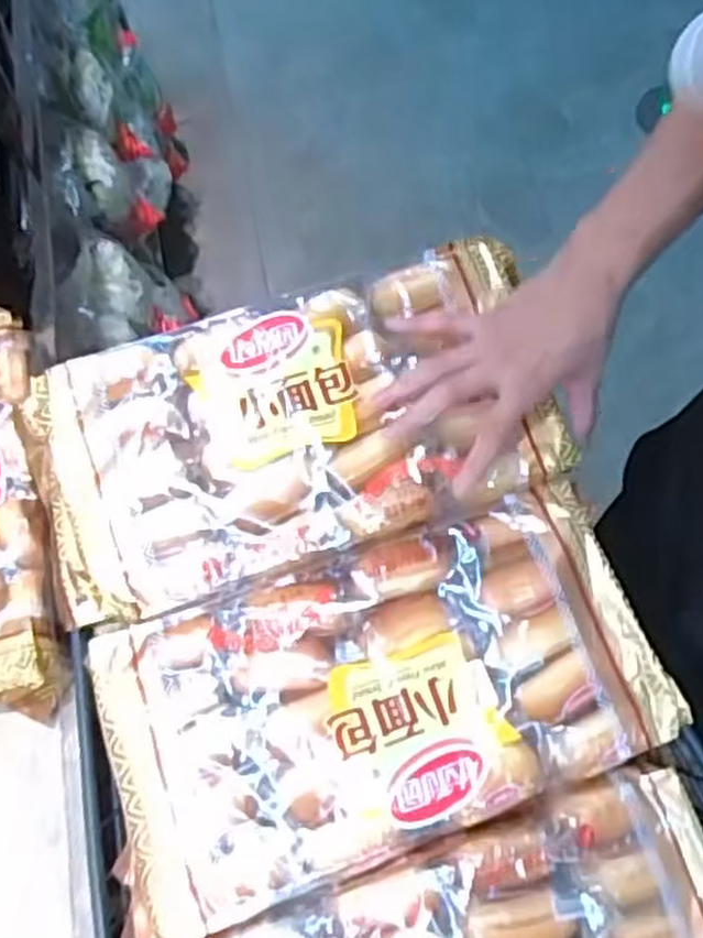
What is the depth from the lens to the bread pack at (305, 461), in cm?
57.4
